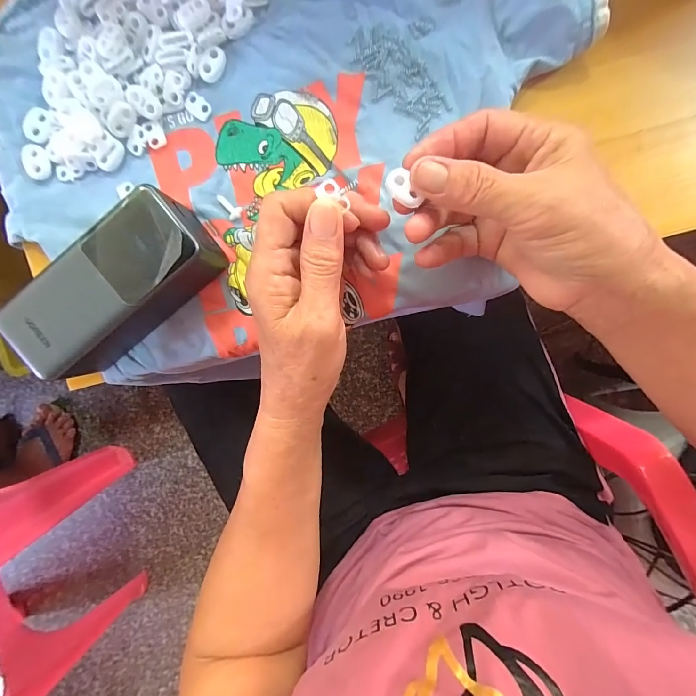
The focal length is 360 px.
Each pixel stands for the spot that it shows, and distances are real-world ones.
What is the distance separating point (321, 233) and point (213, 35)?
0.568ft

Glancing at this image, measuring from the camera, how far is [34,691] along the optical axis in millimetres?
612

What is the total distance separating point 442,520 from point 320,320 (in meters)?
0.258

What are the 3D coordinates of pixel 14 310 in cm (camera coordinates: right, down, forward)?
(-19.8, -2.2, 21.1)

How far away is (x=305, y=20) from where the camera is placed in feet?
0.786

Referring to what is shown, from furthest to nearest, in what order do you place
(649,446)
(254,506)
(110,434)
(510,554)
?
(110,434), (649,446), (510,554), (254,506)

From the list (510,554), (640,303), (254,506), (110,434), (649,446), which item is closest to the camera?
(640,303)

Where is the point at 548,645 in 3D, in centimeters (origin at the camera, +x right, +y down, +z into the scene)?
(10.1, 15.0, 18.0)

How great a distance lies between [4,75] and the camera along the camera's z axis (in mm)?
243

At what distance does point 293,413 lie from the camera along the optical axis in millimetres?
215

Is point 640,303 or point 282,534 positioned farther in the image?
point 282,534

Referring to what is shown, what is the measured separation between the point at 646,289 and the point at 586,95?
159 mm

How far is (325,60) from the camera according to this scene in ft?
0.793

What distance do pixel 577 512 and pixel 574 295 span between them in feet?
0.885

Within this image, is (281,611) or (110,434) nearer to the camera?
(281,611)

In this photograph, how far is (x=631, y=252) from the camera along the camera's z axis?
0.165 meters

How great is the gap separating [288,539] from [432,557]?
0.127m

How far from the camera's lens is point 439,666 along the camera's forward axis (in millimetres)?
189

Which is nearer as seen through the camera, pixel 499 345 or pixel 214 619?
pixel 214 619

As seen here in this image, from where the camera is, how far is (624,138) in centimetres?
24.3

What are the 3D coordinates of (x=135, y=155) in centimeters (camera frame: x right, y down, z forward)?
(-15.0, -13.6, 25.1)

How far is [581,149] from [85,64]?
1.007ft

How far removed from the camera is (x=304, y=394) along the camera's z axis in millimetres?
206
